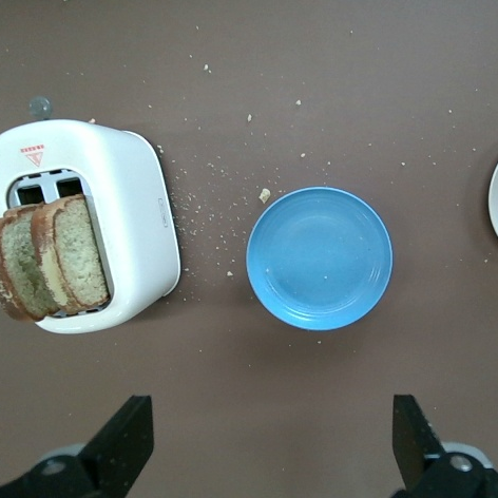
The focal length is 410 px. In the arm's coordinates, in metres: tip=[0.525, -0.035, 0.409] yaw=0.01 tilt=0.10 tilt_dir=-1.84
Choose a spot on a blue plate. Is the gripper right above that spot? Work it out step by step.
Blue plate: at (319, 247)
Going straight down, the gripper lands at: (300, 239)
Gap right in the image ≈ 0.026 m
Gap up in the image ≈ -0.012 m
Image right, in the arm's axes = (cos(yaw), sin(yaw)) = (cos(0.01), sin(0.01)) = (1.000, 0.010)
Image up, in the arm's axes = (-sin(yaw), cos(yaw)) = (-0.010, 1.000)
Move = gap right · image right + gap up · image up = 0.026 · (1.000, 0.010) + (-0.012) · (-0.010, 1.000) = (0.026, -0.012) m
Goal = tip + move = (0.525, -0.035) + (0.026, -0.012) = (0.551, -0.047) m
Distance to move = √(0.026² + (-0.012)²) = 0.029 m
Lined up (within 0.02 m)? 0.029 ≥ 0.02, so no
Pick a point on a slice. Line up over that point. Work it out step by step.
Slice: at (65, 245)
Going straight down, the gripper lands at: (300, 239)
Gap right in the image ≈ -0.206 m
Gap up in the image ≈ 0.032 m
Image right, in the arm's axes = (cos(yaw), sin(yaw)) = (cos(0.01), sin(0.01)) = (1.000, 0.010)
Image up, in the arm's axes = (-sin(yaw), cos(yaw)) = (-0.010, 1.000)
Move = gap right · image right + gap up · image up = -0.206 · (1.000, 0.010) + 0.032 · (-0.010, 1.000) = (-0.206, 0.030) m
Goal = tip + move = (0.525, -0.035) + (-0.206, 0.030) = (0.319, -0.005) m
Distance to move = √((-0.206)² + 0.030²) = 0.208 m
Lined up before the move (within 0.02 m)? 0.208 ≥ 0.02, so no
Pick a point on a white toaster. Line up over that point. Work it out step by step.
White toaster: at (49, 160)
Going straight down, the gripper lands at: (300, 239)
Gap right in the image ≈ -0.244 m
Gap up in the image ≈ 0.109 m
Image right, in the arm's axes = (cos(yaw), sin(yaw)) = (cos(0.01), sin(0.01)) = (1.000, 0.010)
Image up, in the arm's axes = (-sin(yaw), cos(yaw)) = (-0.010, 1.000)
Move = gap right · image right + gap up · image up = -0.244 · (1.000, 0.010) + 0.109 · (-0.010, 1.000) = (-0.245, 0.107) m
Goal = tip + move = (0.525, -0.035) + (-0.245, 0.107) = (0.280, 0.072) m
Distance to move = √((-0.245)² + 0.107²) = 0.267 m
Lined up before the move (within 0.02 m)? 0.267 ≥ 0.02, so no
